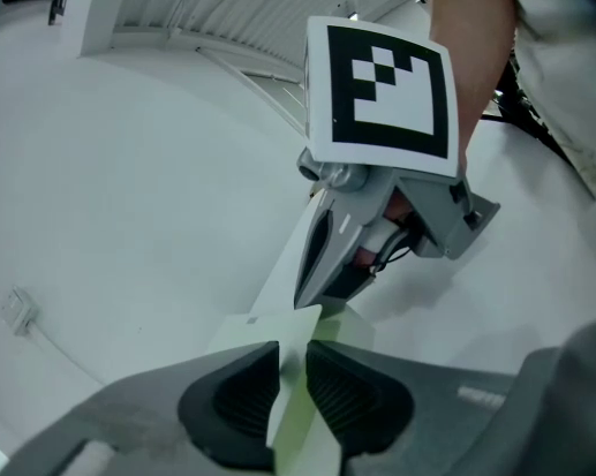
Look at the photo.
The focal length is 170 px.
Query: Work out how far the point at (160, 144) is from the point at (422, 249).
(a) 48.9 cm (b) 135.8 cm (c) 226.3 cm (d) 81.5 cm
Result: d
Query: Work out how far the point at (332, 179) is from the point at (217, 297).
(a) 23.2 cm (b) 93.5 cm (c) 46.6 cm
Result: c
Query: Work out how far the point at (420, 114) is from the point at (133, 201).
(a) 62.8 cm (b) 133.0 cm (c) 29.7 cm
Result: a
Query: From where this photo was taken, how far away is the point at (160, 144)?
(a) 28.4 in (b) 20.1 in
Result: b
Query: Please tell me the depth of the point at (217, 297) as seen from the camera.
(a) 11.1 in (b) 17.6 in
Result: b
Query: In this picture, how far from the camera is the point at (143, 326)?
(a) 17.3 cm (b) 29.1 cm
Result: b
